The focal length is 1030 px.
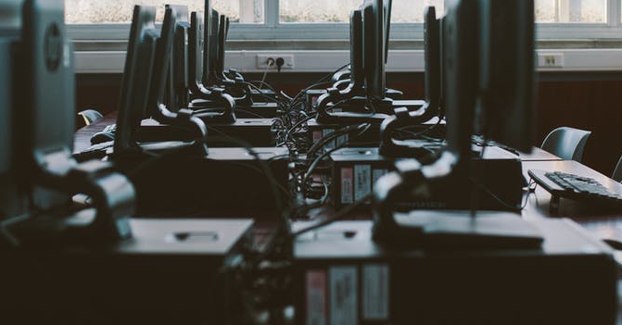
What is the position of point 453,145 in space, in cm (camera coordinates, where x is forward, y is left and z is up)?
(158, -22, 3)

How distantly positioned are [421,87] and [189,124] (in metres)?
3.12

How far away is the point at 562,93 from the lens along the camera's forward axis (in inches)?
221

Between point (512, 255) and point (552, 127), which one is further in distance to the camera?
point (552, 127)

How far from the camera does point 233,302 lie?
4.60ft

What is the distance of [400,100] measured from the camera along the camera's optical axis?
446 centimetres

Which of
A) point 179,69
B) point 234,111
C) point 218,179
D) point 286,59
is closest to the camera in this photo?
point 218,179

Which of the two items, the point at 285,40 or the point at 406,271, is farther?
the point at 285,40

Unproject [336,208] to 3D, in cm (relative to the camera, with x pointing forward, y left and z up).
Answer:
(234, -6, -10)

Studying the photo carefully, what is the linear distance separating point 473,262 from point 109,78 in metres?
4.48

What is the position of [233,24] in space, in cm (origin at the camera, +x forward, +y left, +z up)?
(568, 43, 76)

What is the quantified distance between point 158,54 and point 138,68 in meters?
0.25

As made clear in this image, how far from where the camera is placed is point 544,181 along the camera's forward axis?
266cm

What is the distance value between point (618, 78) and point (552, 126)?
47cm

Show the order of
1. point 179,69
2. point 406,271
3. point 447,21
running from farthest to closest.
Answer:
point 179,69 → point 447,21 → point 406,271

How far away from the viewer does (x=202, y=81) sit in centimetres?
383

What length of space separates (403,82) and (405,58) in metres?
0.16

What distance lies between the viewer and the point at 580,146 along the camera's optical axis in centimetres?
386

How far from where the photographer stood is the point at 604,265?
4.46ft

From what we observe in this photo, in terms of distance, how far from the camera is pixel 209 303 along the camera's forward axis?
1.35m

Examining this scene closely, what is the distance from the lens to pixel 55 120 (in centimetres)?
155

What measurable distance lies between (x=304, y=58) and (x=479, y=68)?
4.03 metres

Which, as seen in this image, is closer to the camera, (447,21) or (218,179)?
(447,21)
